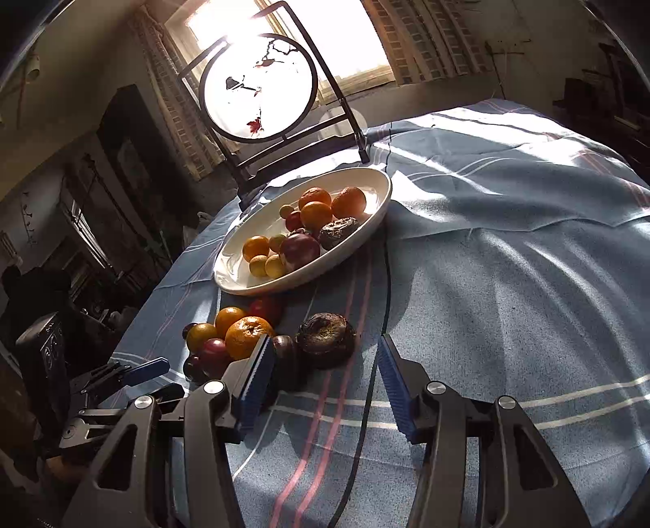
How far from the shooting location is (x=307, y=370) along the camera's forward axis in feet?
0.562

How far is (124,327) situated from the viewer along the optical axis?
2.084 metres

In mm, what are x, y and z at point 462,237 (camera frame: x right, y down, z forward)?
(118, -34, 193)

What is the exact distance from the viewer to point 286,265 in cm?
24.2

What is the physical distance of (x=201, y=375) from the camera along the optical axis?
0.200 m

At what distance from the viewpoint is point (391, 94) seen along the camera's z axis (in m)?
0.907

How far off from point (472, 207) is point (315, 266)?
0.168 m

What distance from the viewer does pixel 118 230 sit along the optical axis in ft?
5.935

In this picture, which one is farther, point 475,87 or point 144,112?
point 144,112

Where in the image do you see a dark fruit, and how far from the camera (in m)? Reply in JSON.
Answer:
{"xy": [325, 339], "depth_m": 0.164}

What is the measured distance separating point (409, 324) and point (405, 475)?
98 mm

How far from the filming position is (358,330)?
0.181 meters

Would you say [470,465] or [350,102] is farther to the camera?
[350,102]

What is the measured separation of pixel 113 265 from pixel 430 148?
351.7cm

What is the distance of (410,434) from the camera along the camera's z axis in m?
0.064

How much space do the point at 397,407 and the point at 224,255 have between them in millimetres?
327

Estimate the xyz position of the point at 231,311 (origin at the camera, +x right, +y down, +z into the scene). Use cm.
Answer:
(-8.8, 3.2, 21.9)

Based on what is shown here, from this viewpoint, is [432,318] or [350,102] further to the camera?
[350,102]

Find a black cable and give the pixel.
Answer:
(388,285)
